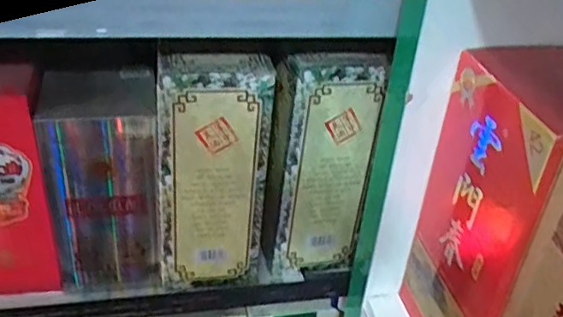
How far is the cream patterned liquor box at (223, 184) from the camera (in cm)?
63.5
